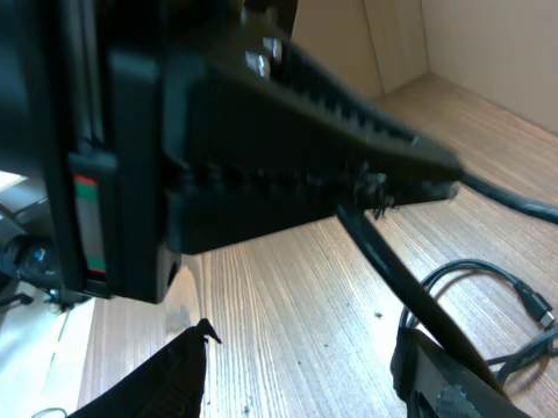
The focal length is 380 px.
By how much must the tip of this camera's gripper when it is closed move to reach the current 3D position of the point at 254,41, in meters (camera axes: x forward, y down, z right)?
(0.009, -0.081, -0.014)

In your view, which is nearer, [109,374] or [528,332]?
[528,332]

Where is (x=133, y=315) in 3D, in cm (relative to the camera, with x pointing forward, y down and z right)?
(63.4, 17.4, -23.7)

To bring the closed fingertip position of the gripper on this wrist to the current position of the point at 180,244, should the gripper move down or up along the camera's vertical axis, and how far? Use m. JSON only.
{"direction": "up", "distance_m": 0.026}

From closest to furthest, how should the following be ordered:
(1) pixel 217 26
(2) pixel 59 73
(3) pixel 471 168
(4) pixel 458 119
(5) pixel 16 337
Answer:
(2) pixel 59 73, (1) pixel 217 26, (3) pixel 471 168, (4) pixel 458 119, (5) pixel 16 337

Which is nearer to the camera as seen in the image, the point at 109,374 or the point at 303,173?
the point at 303,173

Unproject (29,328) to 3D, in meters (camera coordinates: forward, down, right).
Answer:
(2.187, 0.663, -1.381)

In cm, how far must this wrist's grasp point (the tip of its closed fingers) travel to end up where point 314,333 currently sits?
39.4

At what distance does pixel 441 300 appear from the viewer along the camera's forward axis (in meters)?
0.427

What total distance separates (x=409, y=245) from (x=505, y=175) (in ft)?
0.578

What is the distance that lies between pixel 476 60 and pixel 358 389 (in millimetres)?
567

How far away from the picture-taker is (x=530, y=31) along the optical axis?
486mm

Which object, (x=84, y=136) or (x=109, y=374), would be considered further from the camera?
(x=109, y=374)

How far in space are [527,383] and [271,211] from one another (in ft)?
1.229

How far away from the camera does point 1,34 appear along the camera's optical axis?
3.09 inches

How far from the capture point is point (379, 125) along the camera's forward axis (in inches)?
4.22

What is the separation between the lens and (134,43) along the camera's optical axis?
0.072m

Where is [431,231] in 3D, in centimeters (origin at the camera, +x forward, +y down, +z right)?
(50.1, 3.1, 20.9)

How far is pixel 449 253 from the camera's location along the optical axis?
0.466m

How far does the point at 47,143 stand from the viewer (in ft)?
0.260

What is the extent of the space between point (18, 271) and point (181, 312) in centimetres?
190.2

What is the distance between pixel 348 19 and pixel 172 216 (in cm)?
71.8

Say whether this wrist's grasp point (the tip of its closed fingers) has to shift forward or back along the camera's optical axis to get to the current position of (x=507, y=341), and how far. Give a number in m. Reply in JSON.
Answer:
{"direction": "forward", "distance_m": 0.272}

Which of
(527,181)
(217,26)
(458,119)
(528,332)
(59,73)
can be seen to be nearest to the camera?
(59,73)

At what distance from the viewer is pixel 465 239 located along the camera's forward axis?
46.9cm

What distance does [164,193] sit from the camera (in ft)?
0.280

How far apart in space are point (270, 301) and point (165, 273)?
442mm
